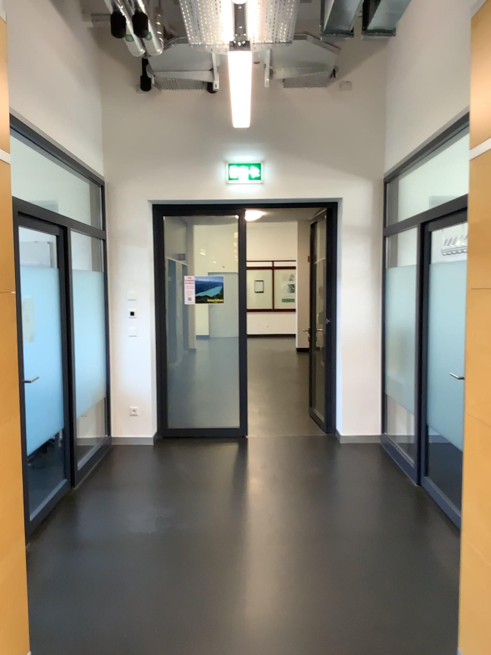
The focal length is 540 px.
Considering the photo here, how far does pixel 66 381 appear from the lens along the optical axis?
4172 millimetres

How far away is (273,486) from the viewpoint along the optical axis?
424 cm

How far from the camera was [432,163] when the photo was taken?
12.9 ft

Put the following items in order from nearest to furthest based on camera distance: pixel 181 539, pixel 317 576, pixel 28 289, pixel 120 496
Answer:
pixel 317 576, pixel 181 539, pixel 28 289, pixel 120 496

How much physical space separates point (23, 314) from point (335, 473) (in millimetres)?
2734

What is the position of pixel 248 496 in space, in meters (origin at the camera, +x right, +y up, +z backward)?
(0.03, -1.32, -4.06)

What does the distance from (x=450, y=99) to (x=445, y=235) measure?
0.89 m

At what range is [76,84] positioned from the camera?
4.51 meters

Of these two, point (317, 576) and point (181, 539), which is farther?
point (181, 539)

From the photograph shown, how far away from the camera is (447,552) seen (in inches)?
125

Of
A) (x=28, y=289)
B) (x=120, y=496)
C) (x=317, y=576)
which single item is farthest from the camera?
(x=120, y=496)

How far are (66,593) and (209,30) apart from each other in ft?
11.9

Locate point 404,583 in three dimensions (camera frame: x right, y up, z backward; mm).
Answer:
(847, -1396, -2877)

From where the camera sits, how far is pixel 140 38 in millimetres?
3879

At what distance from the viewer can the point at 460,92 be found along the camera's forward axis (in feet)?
11.1

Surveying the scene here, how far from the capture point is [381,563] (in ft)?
10.1

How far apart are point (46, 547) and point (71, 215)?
2406mm

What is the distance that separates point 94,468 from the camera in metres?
4.73

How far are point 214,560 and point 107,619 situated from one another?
0.73 m

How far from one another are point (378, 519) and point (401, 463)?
1.08 meters

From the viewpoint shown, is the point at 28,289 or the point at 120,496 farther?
the point at 120,496

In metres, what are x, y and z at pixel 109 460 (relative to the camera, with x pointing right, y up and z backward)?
(-1.23, -1.28, -4.95)
